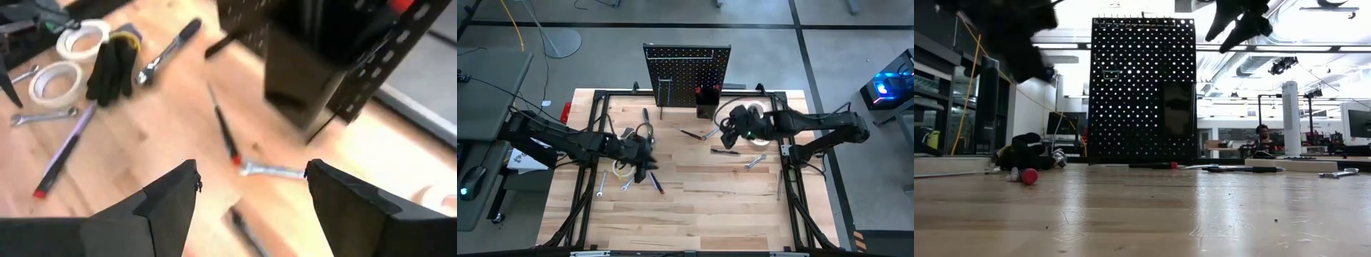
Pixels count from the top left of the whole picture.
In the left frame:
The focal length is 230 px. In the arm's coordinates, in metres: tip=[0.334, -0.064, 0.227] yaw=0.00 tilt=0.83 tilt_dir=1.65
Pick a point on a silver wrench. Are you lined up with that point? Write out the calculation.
Silver wrench: pixel (271, 170)
Where the gripper would land if lowered vertically: (257, 220)
Offset right in the picture ≈ 0.025 m
Offset up in the picture ≈ 0.072 m
Picture right, in the arm's axes = (cos(yaw), sin(yaw)) = (cos(0.00), sin(0.00)) = (1.000, 0.000)
Picture up, in the arm's axes = (-sin(yaw), cos(yaw)) = (0.000, 1.000)
Move = offset right × picture right + offset up × picture up = 0.025 × (1.000, 0.000) + 0.072 × (0.000, 1.000) = (0.025, 0.072) m
Goal = tip + move = (0.334, -0.064) + (0.025, 0.072) = (0.359, 0.008) m
Length of the move = √(0.025² + 0.072²) = 0.076 m
Lined up (within 0.02 m)? 0.076 ≥ 0.02, so no
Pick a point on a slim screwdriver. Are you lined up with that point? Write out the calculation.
Slim screwdriver: pixel (224, 130)
Where the gripper would land if lowered vertically: (257, 220)
Offset right in the picture ≈ -0.047 m
Offset up in the picture ≈ 0.141 m
Picture right, in the arm's axes = (cos(yaw), sin(yaw)) = (cos(0.00), sin(0.00)) = (1.000, 0.000)
Picture up, in the arm's axes = (-sin(yaw), cos(yaw)) = (0.000, 1.000)
Move = offset right × picture right + offset up × picture up = -0.047 × (1.000, 0.000) + 0.141 × (0.000, 1.000) = (-0.047, 0.141) m
Goal = tip + move = (0.334, -0.064) + (-0.047, 0.141) = (0.287, 0.077) m
Length of the move = √((-0.047)² + 0.141²) = 0.149 m
Lined up (within 0.02 m)? 0.149 ≥ 0.02, so no
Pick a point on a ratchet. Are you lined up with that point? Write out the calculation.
Ratchet: pixel (168, 49)
Where the gripper would land if lowered vertically: (257, 220)
Offset right in the picture ≈ -0.162 m
Offset up in the picture ≈ 0.319 m
Picture right, in the arm's axes = (cos(yaw), sin(yaw)) = (cos(0.00), sin(0.00)) = (1.000, 0.000)
Picture up, in the arm's axes = (-sin(yaw), cos(yaw)) = (0.000, 1.000)
Move = offset right × picture right + offset up × picture up = -0.162 × (1.000, 0.000) + 0.319 × (0.000, 1.000) = (-0.162, 0.319) m
Goal = tip + move = (0.334, -0.064) + (-0.162, 0.319) = (0.172, 0.255) m
Length of the move = √((-0.162)² + 0.319²) = 0.358 m
Lined up (within 0.02 m)? 0.358 ≥ 0.02, so no
